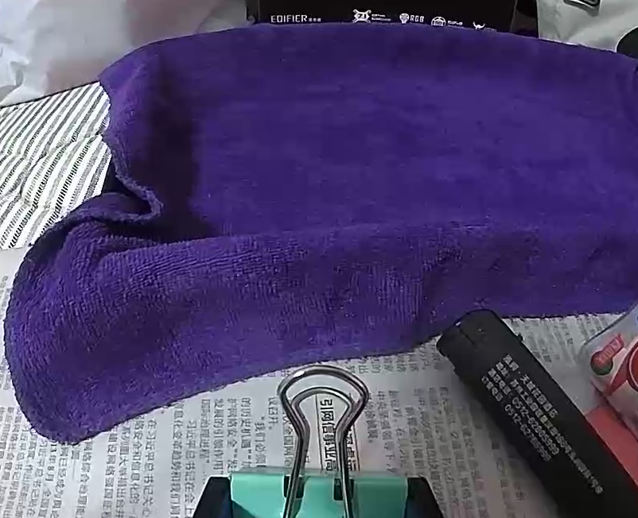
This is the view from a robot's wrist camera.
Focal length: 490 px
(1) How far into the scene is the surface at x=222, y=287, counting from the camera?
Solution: around 127 mm
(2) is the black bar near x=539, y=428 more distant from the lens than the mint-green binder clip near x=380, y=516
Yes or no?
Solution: yes
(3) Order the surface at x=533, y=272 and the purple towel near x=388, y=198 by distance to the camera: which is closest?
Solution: the surface at x=533, y=272
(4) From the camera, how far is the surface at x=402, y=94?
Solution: around 276 mm
